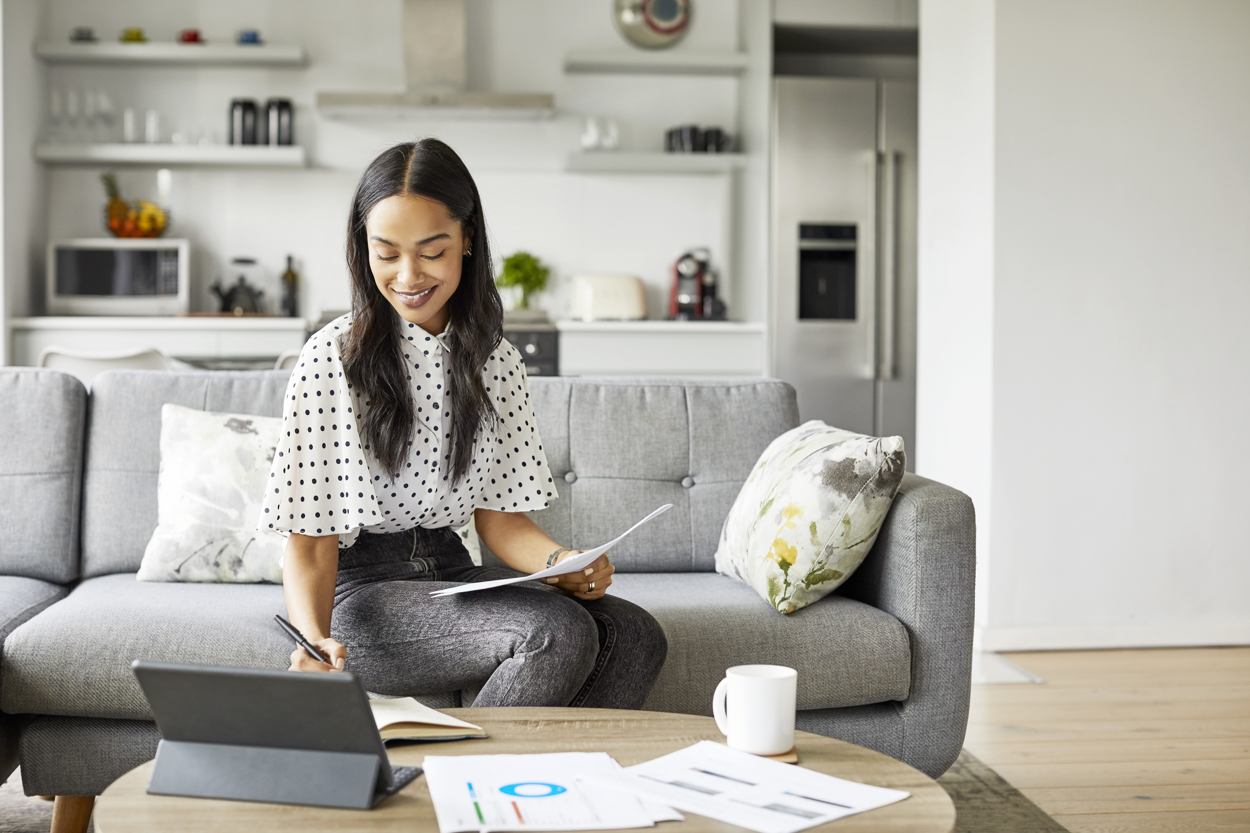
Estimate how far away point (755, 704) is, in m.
1.08
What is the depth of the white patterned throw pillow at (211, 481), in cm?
203.9
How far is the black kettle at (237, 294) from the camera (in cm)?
504.7
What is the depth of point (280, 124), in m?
5.02
